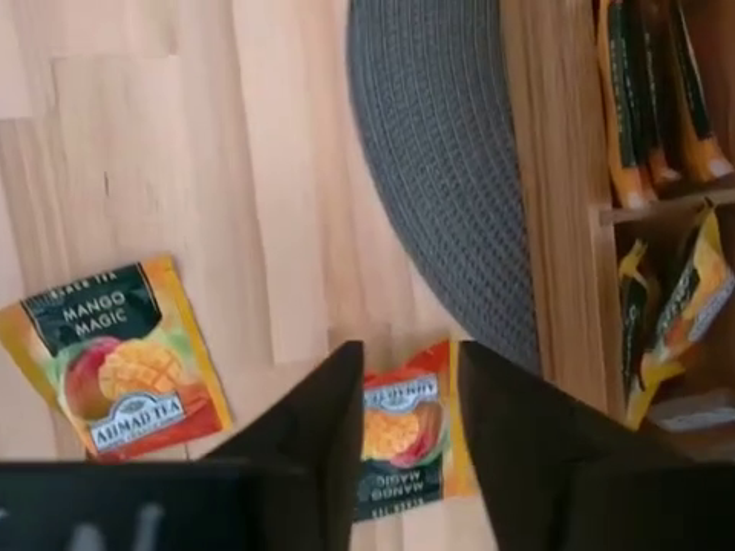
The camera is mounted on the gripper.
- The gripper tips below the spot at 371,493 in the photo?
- No.
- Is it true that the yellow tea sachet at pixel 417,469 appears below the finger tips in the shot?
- Yes.
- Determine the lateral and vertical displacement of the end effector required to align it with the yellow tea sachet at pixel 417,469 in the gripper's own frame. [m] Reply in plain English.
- The horizontal and vertical correction to target the yellow tea sachet at pixel 417,469 is 0.010 m to the right and 0.089 m down.
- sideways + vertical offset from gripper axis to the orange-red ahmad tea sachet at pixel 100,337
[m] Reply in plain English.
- To line the gripper up with the orange-red ahmad tea sachet at pixel 100,337 in its own frame, it should move 0.113 m to the left and 0.030 m down.
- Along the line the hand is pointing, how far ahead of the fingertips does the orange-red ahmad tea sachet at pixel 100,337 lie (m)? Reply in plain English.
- For the fingertips to be even with the orange-red ahmad tea sachet at pixel 100,337, the arm must advance 0.073 m.
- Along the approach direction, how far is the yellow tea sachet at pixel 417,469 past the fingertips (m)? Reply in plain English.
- The along-axis distance from the fingertips to the yellow tea sachet at pixel 417,469 works out to 0.071 m.
